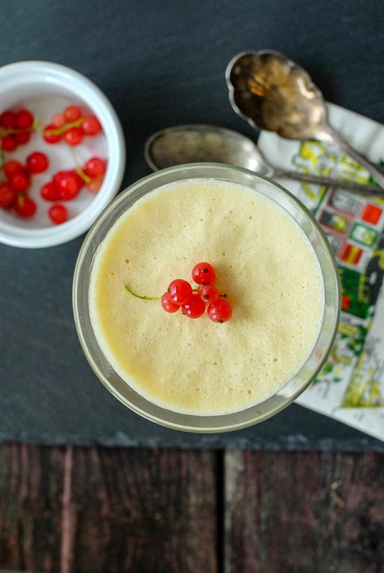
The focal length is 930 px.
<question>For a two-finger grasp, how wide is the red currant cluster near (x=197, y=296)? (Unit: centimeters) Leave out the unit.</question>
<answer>2.2</answer>
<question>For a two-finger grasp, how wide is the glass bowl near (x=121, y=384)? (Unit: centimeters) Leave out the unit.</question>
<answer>9.7</answer>
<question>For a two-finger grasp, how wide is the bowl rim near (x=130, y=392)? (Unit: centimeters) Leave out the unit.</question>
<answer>9.7</answer>
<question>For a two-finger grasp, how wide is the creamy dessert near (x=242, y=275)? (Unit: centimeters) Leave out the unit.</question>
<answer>8.4</answer>
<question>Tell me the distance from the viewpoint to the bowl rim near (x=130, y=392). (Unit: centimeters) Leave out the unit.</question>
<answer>34.0</answer>
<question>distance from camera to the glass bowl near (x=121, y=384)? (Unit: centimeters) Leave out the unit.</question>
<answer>34.1</answer>
